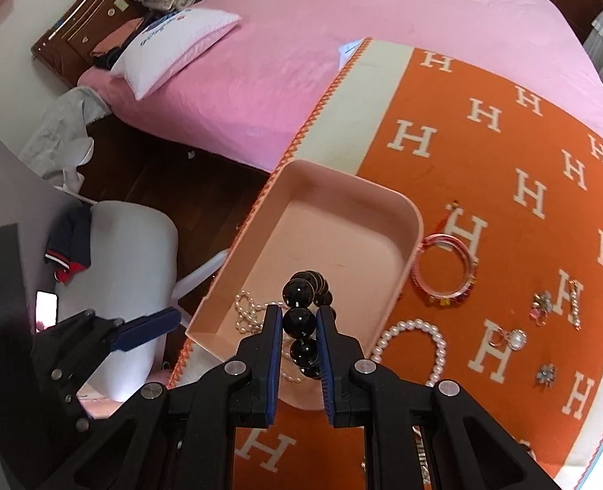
Q1. please estimate depth for the point at (530, 196)
a: 5.4 cm
b: 21.7 cm
c: 10.8 cm
d: 2.7 cm
A1. b

Q2. please estimate depth for the orange blanket at (508, 174)
a: 6.5 cm
b: 12.2 cm
c: 23.0 cm
d: 43.3 cm
A2. c

Q3. please estimate depth for the white pillow at (178, 38)
a: 105.2 cm
b: 55.6 cm
c: 15.6 cm
d: 29.4 cm
A3. b

Q4. please estimate depth for the point at (447, 306)
a: 20.9 cm
b: 10.8 cm
A4. a

Q5. please estimate depth for the point at (187, 67)
a: 62.4 cm
b: 133.8 cm
c: 29.1 cm
d: 286.8 cm
A5. a

Q6. please estimate depth for the point at (187, 367)
a: 23.6 cm
b: 49.1 cm
A6. a

Q7. What is the distance between the camera and the point at (525, 212)?
a: 116.0 cm
b: 37.6 cm
c: 21.4 cm
d: 66.1 cm
A7. c

Q8. Is the point at (121, 255) further away from the camera than the point at (267, 271)?
a: Yes
b: No
A8. a

